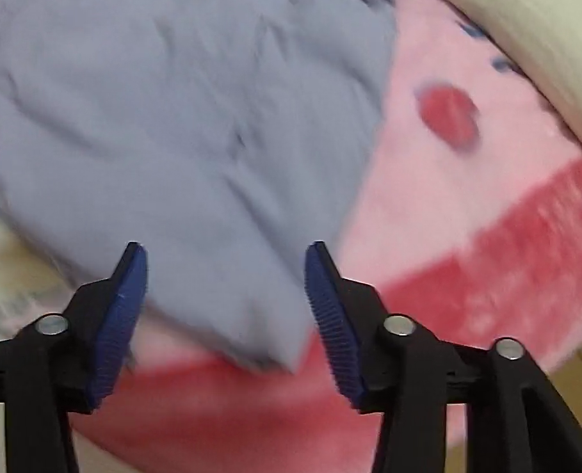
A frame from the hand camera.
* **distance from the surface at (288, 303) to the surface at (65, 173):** 0.139 m
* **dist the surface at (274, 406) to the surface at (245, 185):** 0.122 m
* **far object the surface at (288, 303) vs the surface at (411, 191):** the surface at (411, 191)
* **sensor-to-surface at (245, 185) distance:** 0.210 m
